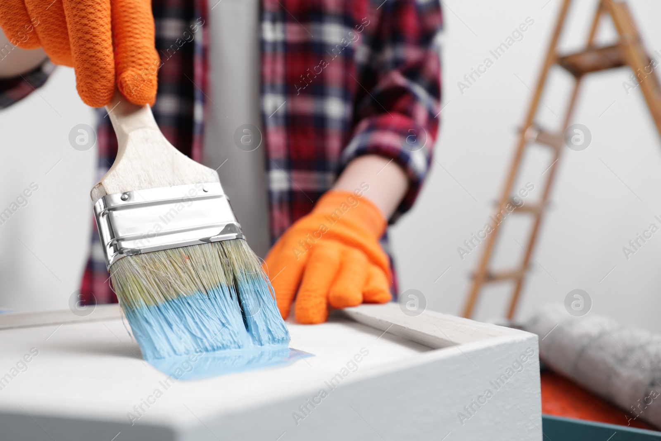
Edge to edge, how wide is the wooden brush handle? Answer in a sentence.
Answer: The breadth of the wooden brush handle is about 0.067 metres.
Grasp planning: width of the paint brush at (x=178, y=249)? Answer in a sentence.
Answer: A grasp on the paint brush at (x=178, y=249) requires a jaw opening of about 0.068 metres.
What is the true length of the brush bristles, not its size in pixels? Answer in a sentence.
Answer: The physical length of the brush bristles comes to roughly 0.080 metres.
Please estimate the real-world length of the metal ferrule on brush at (x=164, y=219), taking its longest visible dimension. Answer in a sentence.
Answer: The longest visible dimension of the metal ferrule on brush at (x=164, y=219) is 0.066 metres.
Quick one: depth of the wooden brush handle? Answer in a sentence.
Answer: The range from the camera to the wooden brush handle is 0.332 metres.
